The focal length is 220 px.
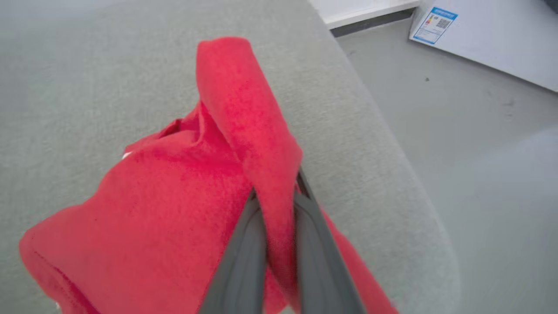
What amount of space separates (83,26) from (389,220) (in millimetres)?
393

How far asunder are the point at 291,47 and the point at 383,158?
0.507ft

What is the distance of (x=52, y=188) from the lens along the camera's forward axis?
0.168 m

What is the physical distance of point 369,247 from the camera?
165mm

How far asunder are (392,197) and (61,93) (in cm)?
32.8

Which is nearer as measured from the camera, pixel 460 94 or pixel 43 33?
pixel 43 33

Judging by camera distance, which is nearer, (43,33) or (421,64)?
(43,33)

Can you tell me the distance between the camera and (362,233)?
168mm

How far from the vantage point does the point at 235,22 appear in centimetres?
24.6

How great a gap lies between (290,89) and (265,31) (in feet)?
0.285

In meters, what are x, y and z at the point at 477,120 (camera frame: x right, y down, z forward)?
(0.540, -0.094, 0.554)

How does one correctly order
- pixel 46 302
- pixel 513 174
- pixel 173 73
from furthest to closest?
pixel 513 174, pixel 173 73, pixel 46 302

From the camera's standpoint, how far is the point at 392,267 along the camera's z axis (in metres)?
0.160

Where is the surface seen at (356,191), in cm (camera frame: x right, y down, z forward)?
(6.7, 3.1, 18.0)

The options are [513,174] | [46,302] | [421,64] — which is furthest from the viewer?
[421,64]

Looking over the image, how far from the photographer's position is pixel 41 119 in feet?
0.627

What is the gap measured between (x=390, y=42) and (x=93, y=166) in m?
0.788

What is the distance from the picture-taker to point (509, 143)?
1.742 ft

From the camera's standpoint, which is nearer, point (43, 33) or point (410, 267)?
point (410, 267)

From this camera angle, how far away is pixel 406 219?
0.566 feet

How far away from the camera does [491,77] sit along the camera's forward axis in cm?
59.3

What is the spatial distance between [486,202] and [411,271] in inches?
20.53

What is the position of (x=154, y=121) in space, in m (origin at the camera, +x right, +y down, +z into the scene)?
(-0.112, -0.030, 0.192)
